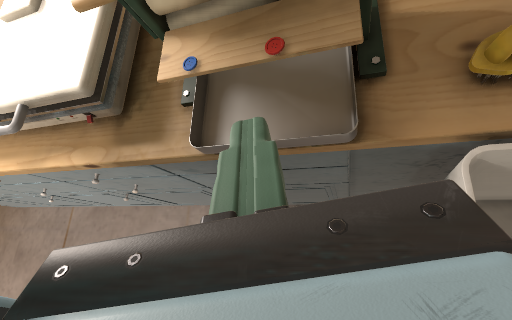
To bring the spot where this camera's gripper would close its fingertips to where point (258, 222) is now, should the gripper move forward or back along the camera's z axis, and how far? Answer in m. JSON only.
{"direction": "back", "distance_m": 0.087}

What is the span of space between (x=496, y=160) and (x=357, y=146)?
182 millimetres

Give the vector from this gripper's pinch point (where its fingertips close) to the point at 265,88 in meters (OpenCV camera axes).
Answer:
(0.020, -0.118, 0.326)

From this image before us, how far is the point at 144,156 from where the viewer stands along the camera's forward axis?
530 mm

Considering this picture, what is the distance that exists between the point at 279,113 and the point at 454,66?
0.885ft

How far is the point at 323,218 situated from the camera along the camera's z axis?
2.41 inches

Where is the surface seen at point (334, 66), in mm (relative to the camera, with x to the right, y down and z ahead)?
(136, -162, 444)

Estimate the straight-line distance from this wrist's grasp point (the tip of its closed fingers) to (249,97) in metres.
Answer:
0.348

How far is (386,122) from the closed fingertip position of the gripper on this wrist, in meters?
0.314

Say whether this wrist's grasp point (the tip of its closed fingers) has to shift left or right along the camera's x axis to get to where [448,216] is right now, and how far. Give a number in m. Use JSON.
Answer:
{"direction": "right", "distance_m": 0.043}

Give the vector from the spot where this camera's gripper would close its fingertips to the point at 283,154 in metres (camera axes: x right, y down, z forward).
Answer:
(0.052, 0.006, 0.308)

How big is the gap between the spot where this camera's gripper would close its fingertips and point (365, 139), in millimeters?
295

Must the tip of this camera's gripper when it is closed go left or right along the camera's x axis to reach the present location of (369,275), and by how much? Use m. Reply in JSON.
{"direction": "right", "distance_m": 0.024}

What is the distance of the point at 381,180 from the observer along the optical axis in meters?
0.747

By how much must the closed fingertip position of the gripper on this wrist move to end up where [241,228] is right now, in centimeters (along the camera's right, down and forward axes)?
(-0.1, 3.3, -8.7)

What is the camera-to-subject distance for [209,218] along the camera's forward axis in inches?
3.28

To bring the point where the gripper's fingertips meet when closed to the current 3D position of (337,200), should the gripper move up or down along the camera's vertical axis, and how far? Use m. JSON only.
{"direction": "down", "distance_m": 0.026}

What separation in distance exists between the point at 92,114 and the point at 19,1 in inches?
12.83

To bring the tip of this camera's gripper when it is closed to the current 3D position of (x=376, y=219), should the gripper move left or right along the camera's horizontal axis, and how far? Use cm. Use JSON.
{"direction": "right", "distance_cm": 3.0}

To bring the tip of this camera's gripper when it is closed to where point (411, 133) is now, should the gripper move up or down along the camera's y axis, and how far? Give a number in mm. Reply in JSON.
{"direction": "up", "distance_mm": 23}
